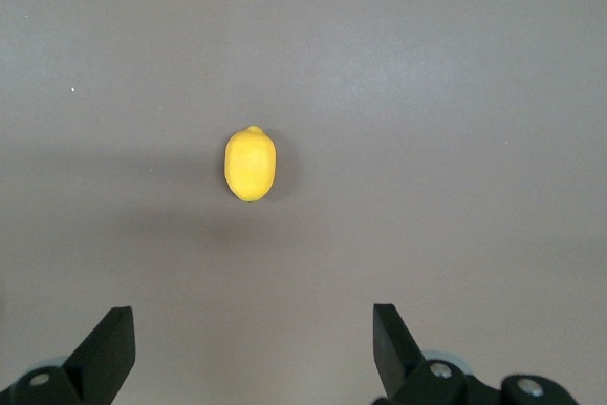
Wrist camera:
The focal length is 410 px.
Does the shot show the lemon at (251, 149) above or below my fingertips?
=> Above
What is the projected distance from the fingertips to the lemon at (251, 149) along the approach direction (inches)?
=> About 12.6in
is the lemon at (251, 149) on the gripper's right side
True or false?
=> False
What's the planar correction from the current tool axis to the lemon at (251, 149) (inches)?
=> Left: 0.8in and up: 1.6in
